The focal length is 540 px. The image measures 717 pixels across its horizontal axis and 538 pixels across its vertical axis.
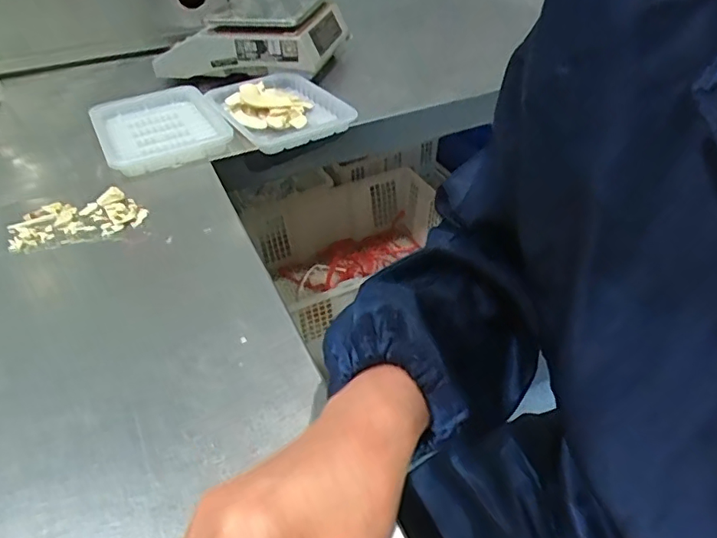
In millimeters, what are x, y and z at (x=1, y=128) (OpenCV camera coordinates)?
(-452, -178, 683)

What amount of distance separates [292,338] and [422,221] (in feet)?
3.235

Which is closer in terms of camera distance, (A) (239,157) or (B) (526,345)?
(B) (526,345)

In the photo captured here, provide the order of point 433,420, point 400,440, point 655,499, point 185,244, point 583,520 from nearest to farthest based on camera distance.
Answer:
point 655,499
point 400,440
point 433,420
point 583,520
point 185,244

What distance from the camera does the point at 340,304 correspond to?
1.103 metres

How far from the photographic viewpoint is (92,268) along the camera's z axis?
455 mm

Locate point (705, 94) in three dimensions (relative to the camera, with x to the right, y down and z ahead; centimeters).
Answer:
(10.2, -5.2, 16.0)

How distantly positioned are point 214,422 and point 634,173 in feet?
0.893

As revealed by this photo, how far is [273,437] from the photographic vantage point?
1.098 feet

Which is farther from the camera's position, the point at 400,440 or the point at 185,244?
the point at 185,244

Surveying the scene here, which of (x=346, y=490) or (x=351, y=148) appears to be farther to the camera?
(x=351, y=148)

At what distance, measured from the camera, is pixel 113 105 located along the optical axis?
0.649m

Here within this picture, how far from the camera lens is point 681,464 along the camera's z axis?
0.621ft

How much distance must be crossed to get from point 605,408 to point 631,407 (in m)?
0.015

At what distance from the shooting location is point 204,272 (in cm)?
47.0

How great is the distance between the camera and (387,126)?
70.6 centimetres

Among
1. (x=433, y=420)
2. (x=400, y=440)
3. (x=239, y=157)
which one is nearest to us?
(x=400, y=440)

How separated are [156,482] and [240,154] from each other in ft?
1.314

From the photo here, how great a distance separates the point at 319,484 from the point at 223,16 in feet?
2.170

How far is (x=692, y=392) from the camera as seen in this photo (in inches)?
7.19

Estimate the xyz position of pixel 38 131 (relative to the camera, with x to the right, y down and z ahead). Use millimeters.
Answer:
(-403, -173, 680)

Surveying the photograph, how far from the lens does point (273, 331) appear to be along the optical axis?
401 mm

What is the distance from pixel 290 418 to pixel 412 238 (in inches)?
41.50
